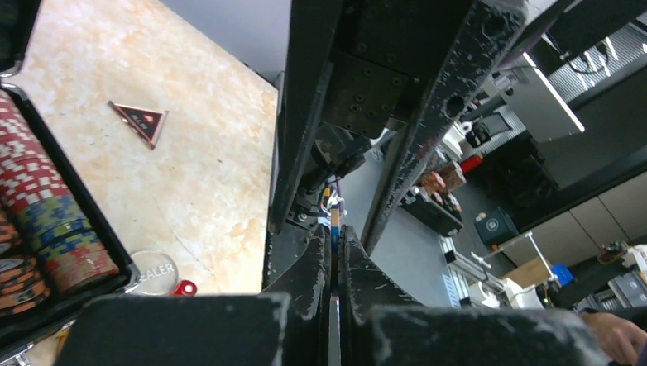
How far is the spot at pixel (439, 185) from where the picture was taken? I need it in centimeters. 80.7 cm
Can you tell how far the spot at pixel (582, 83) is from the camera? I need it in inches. 170.7 in
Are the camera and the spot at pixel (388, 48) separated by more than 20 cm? no
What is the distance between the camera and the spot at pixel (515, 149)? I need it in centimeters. 520.7 cm
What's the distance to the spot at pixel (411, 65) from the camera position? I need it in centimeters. 15.1 cm
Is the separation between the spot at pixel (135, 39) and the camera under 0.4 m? no
